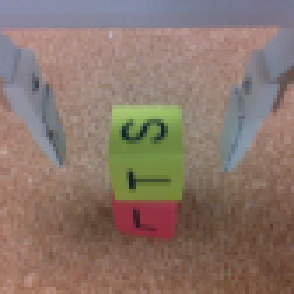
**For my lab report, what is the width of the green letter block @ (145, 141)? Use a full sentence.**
A grasp on the green letter block @ (145, 141) requires a jaw opening of about 3.4 cm.

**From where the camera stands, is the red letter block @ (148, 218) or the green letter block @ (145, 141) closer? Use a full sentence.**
Between the red letter block @ (148, 218) and the green letter block @ (145, 141), the one closer to the camera is the green letter block.

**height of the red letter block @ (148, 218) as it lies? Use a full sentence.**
As it sits, the red letter block @ (148, 218) is 3.5 cm tall.

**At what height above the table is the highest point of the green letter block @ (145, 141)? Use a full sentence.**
The top of the green letter block @ (145, 141) is 7.2 cm above the table.

